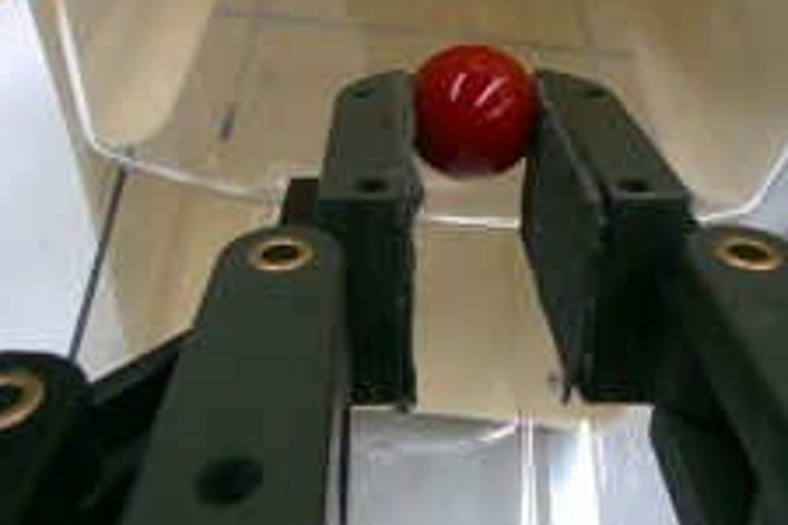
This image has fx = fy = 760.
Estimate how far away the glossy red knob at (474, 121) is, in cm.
10.6
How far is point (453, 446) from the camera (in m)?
0.210
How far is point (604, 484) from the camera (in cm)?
20.7
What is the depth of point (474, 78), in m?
0.105
